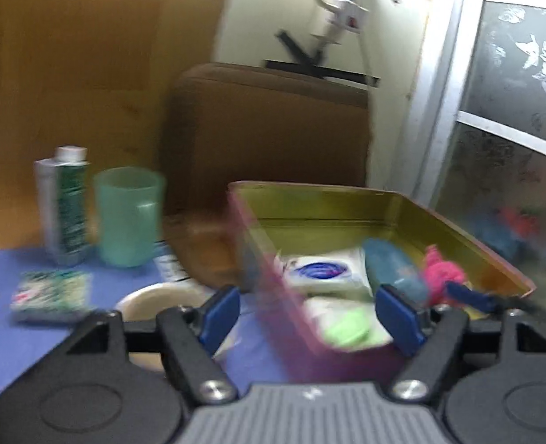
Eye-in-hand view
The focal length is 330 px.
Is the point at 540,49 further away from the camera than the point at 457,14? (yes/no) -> no
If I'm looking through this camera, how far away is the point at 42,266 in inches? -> 12
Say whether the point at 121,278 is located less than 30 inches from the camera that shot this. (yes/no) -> yes
